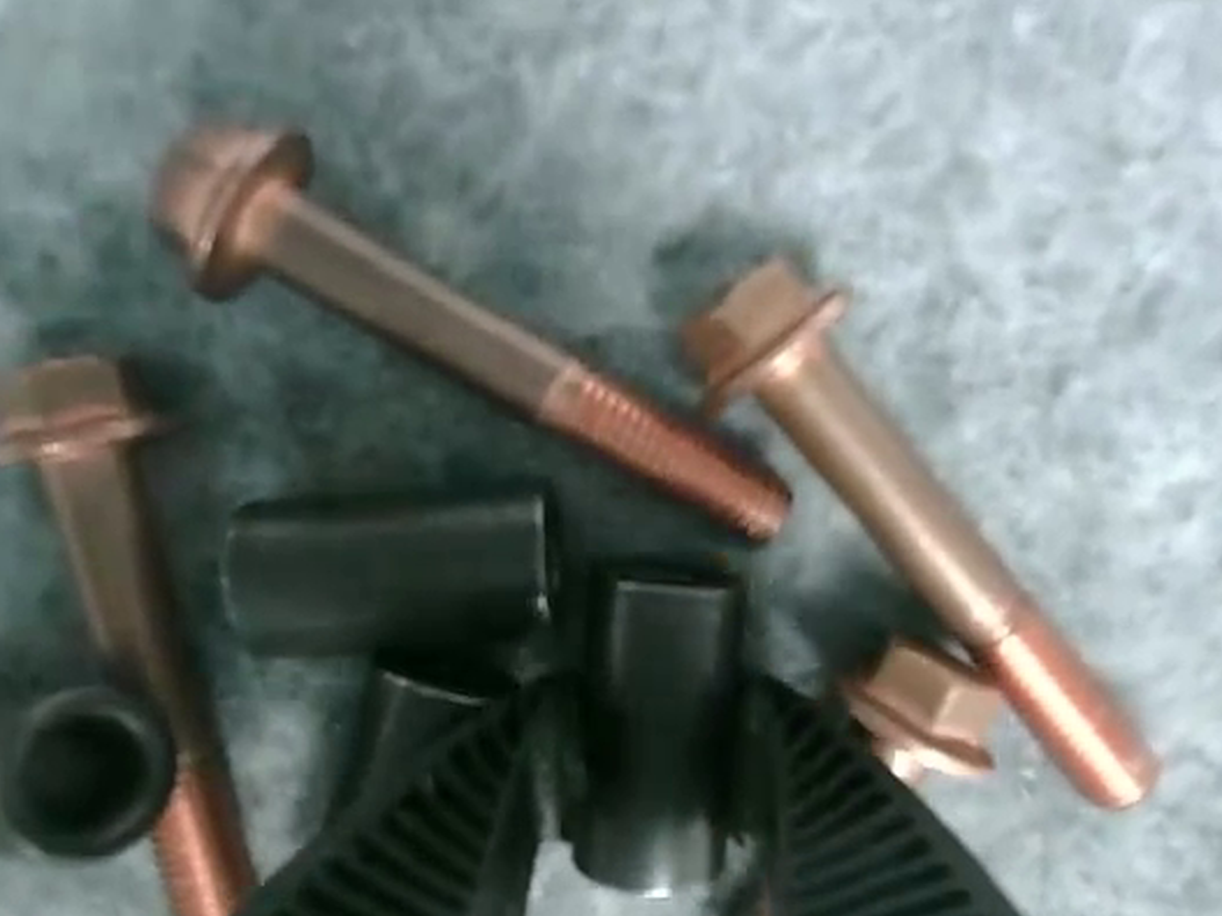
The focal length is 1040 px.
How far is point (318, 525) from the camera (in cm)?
10.8
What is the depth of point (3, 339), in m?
0.116
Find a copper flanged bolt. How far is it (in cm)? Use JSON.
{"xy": [761, 342], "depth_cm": 10.2}
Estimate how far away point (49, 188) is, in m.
0.114
